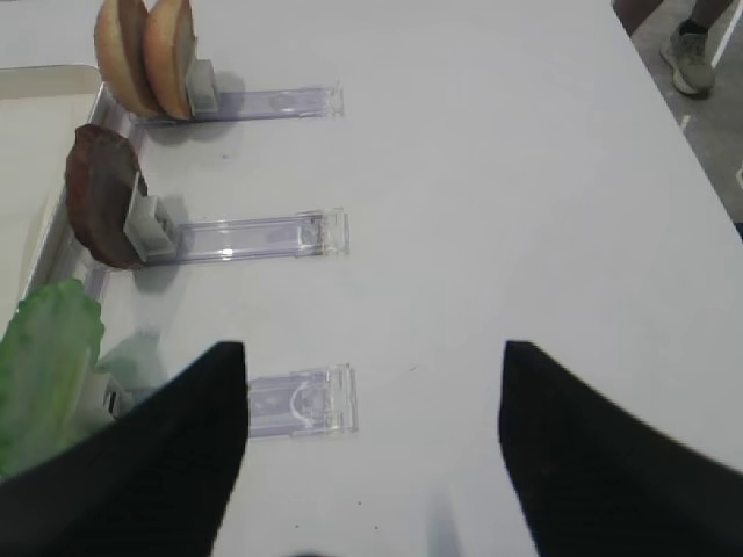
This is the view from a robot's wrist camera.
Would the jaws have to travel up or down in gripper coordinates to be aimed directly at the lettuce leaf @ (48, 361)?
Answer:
down
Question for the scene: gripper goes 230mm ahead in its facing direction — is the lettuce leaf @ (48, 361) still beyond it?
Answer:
no
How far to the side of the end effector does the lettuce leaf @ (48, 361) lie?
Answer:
153mm to the left
